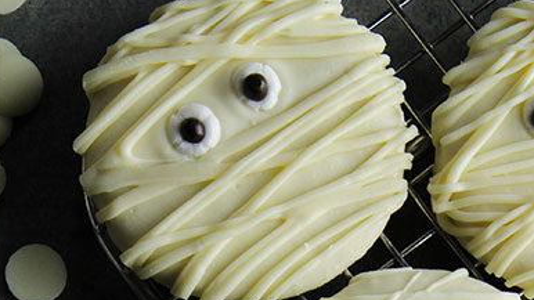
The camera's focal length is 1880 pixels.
the round sugar cookie at x=244, y=143 z-depth - 416 mm
the round sugar cookie at x=244, y=143 width estimate - 72 mm
